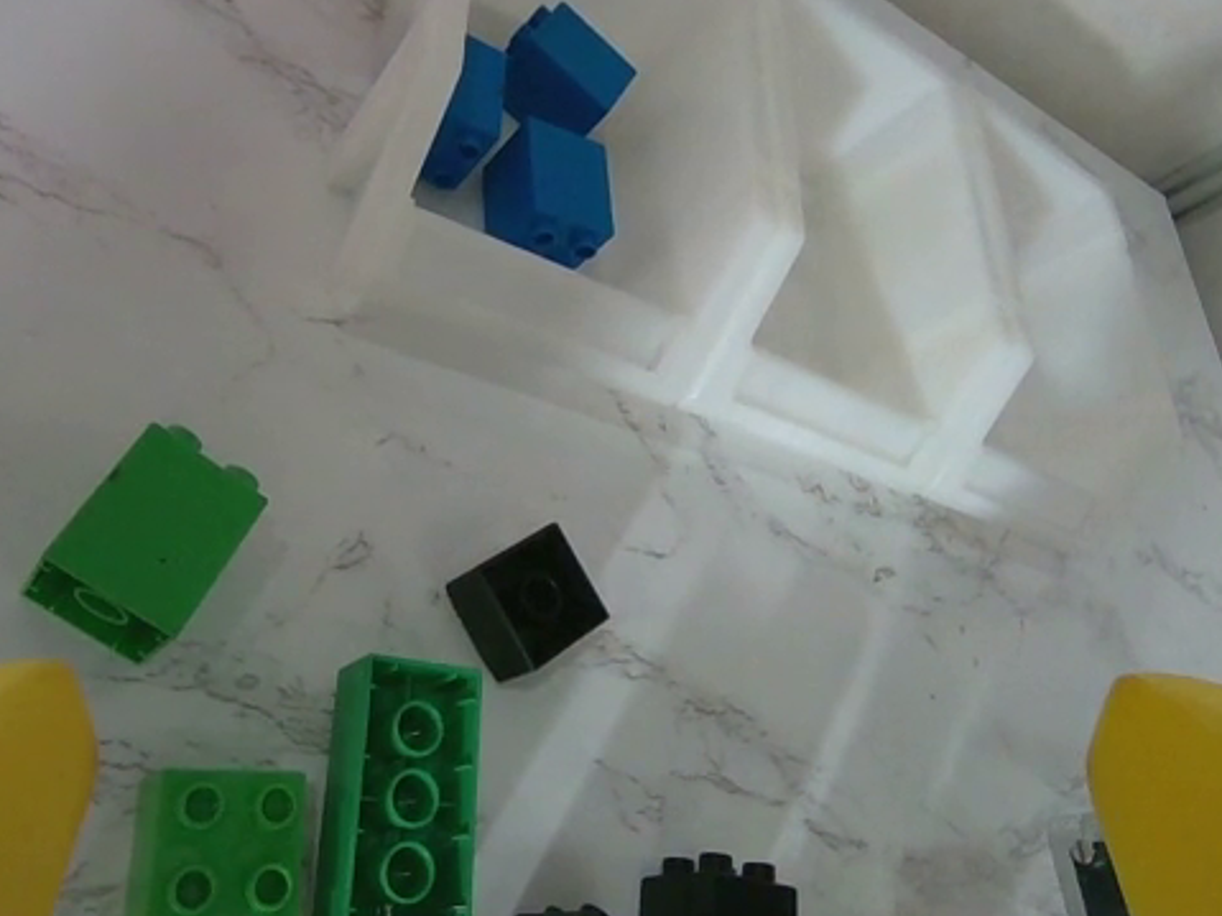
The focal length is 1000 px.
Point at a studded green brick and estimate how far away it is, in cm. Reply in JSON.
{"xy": [218, 861], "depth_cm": 20.5}
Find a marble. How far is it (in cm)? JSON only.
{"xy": [70, 29], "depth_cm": 28.5}
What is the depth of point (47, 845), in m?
0.09
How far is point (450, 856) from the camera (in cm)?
23.6
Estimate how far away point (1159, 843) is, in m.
0.09
